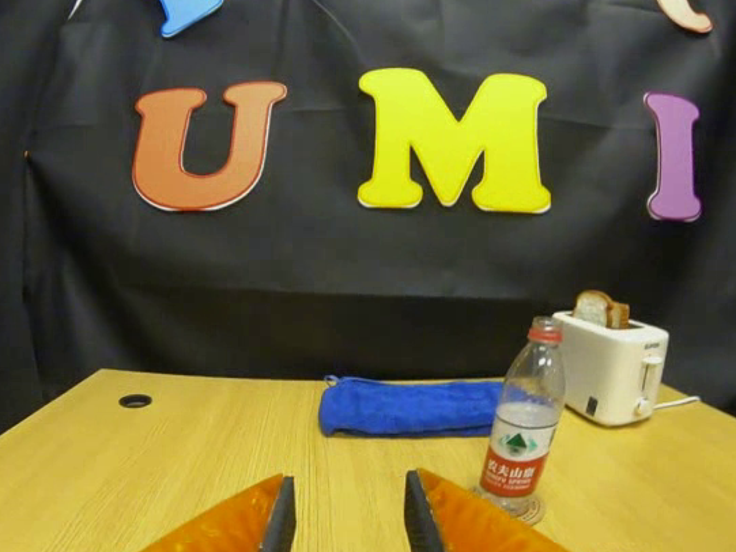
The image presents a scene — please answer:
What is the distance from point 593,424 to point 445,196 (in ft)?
1.576

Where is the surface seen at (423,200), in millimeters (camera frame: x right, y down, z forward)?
(95, -147, 726)

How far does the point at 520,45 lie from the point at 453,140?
31.0cm

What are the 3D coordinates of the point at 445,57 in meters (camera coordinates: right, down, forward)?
(0.151, -0.475, 0.726)

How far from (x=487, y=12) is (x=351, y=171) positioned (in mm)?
514

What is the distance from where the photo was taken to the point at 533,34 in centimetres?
73.2

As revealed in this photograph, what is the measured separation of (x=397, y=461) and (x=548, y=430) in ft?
0.715

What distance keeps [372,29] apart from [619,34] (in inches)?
22.56

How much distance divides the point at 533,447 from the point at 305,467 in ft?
0.856

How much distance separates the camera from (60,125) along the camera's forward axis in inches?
27.84

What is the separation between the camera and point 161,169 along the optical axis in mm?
729

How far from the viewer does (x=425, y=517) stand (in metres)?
0.104

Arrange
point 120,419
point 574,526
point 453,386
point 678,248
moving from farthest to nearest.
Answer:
1. point 678,248
2. point 453,386
3. point 120,419
4. point 574,526

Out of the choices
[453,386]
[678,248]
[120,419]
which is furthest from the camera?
[678,248]

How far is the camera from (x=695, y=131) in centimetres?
66.2

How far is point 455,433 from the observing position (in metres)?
0.541

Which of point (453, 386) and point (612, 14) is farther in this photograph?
point (612, 14)

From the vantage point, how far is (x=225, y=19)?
0.761 meters

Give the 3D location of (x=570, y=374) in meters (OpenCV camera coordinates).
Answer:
(0.318, 0.169, 0.609)

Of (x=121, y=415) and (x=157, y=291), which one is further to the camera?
(x=157, y=291)

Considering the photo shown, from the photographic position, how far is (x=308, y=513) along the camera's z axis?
1.169 ft

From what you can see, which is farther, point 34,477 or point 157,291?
point 157,291

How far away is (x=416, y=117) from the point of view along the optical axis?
0.724 m
